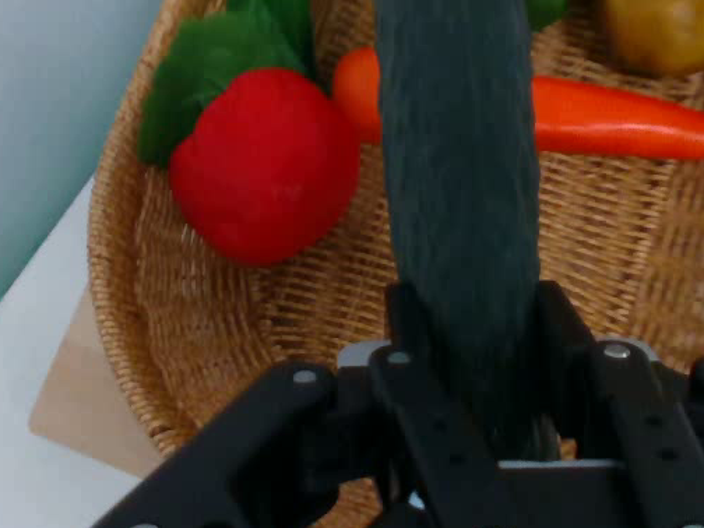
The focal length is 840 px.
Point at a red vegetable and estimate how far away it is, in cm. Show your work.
Location: (264, 172)
Endpoints: (201, 236), (332, 105)
Span in pixels = √((332 - 201)² + (236 - 105)²) = 185 px
True span ≈ 7.9 cm
Distance = focal length · true span / span in pixels = 840 · 7.9 / 185 = 35.9 cm
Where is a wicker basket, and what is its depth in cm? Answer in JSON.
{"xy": [665, 252], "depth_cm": 36.5}
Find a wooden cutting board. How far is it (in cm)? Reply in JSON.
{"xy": [81, 412], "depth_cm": 39.2}
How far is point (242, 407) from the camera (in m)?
0.135
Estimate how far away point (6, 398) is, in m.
0.401
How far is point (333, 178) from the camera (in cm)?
35.5
